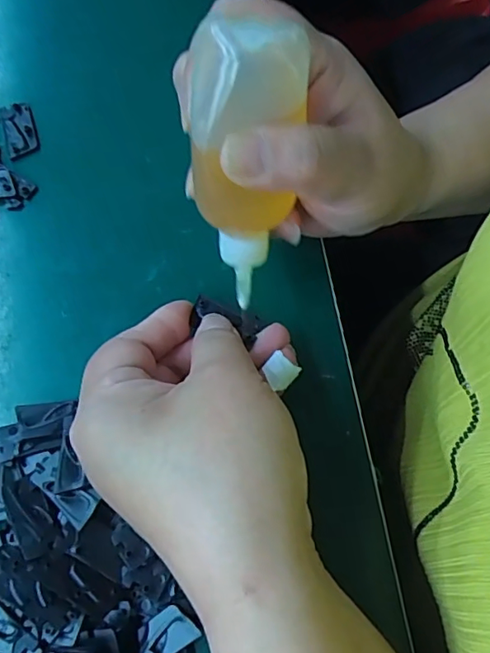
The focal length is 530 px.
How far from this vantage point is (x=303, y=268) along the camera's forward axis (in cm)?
26.9

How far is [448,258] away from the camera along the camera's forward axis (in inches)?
16.26

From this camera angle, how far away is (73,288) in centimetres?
27.2

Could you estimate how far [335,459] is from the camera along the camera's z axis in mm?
246

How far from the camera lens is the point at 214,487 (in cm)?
16.4

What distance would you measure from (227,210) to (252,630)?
5.52 inches

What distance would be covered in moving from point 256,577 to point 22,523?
0.12m

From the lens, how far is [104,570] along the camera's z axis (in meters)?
0.22

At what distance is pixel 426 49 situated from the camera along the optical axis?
58.8 centimetres

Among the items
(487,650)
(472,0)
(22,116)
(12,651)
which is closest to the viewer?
(487,650)

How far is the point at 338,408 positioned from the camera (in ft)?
0.83

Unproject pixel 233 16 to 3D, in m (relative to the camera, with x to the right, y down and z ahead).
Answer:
(-0.004, -0.108, 0.184)

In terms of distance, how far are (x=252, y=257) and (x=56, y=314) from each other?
0.11m

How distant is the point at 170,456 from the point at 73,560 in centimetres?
8.8

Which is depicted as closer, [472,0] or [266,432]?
[266,432]

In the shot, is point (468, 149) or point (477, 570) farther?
point (468, 149)

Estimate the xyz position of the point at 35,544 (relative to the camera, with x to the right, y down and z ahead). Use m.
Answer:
(-0.086, 0.089, 0.222)

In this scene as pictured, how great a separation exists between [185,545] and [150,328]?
0.10 m

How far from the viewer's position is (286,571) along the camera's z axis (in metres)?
0.16

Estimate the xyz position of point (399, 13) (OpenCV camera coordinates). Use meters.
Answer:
(0.199, -0.402, 0.677)

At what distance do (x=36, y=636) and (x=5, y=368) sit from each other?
0.12 metres

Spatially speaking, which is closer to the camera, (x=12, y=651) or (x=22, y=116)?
(x=12, y=651)

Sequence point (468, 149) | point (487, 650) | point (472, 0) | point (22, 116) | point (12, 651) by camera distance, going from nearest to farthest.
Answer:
point (487, 650), point (12, 651), point (468, 149), point (22, 116), point (472, 0)
